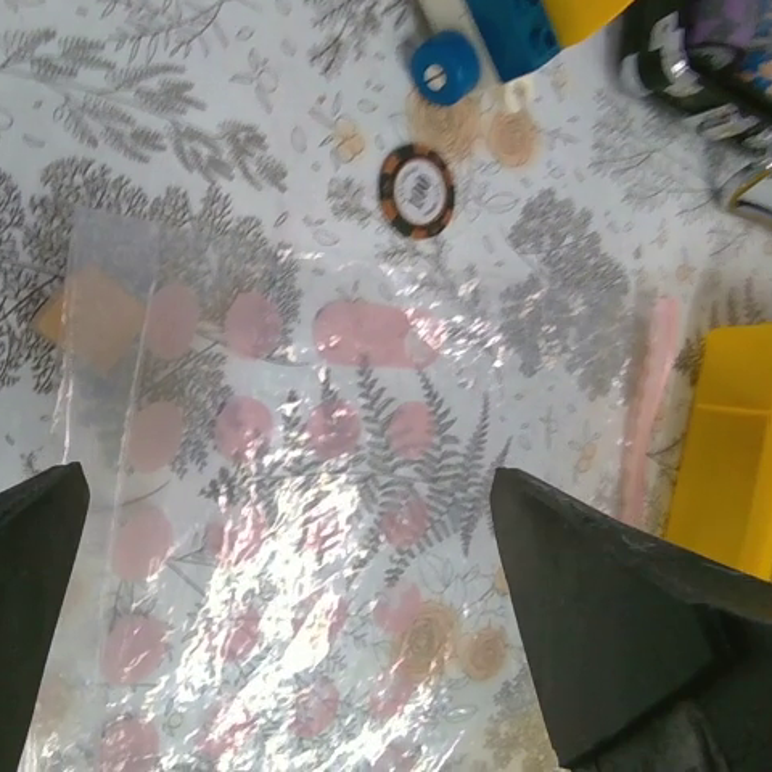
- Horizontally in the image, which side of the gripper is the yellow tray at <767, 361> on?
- Right
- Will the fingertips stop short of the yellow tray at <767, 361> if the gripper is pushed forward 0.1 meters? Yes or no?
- Yes
